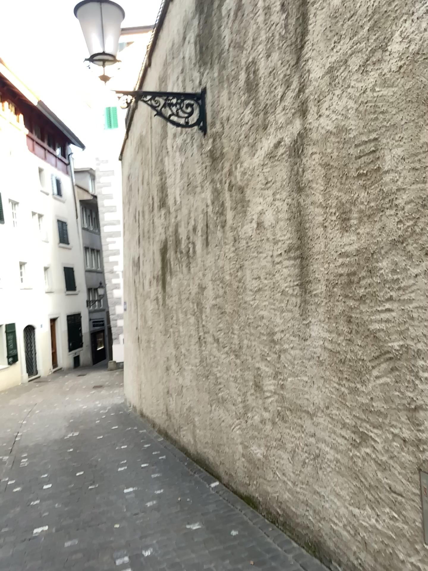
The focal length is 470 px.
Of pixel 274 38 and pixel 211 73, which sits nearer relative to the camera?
pixel 274 38

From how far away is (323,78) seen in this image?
8.12ft

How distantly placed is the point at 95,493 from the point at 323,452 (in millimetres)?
2966

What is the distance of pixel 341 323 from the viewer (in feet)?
7.77

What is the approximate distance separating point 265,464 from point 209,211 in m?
2.32

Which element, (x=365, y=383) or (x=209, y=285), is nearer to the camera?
(x=365, y=383)

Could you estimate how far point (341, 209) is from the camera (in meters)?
2.33

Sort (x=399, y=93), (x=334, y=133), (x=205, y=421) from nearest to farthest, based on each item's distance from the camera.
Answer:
(x=399, y=93) < (x=334, y=133) < (x=205, y=421)

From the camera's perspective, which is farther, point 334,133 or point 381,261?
point 334,133

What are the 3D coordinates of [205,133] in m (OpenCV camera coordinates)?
(-0.08, -1.43, 4.67)

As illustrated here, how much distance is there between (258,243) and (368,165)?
4.35 ft

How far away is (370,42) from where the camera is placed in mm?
2080

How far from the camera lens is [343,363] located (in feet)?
7.77

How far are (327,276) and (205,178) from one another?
2529mm

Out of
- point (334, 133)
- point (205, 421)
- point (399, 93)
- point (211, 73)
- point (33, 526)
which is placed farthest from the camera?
point (205, 421)

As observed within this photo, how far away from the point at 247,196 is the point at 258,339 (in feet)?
3.47

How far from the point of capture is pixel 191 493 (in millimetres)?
4348

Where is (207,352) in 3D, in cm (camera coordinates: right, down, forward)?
(-6, 75, 484)

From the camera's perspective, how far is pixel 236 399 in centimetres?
400

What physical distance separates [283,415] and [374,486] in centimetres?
99

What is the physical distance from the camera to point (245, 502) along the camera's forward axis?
3.99 meters

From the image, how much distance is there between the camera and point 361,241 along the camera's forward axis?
7.11 feet

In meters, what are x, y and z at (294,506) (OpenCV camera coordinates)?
(0.51, 1.44, 3.01)
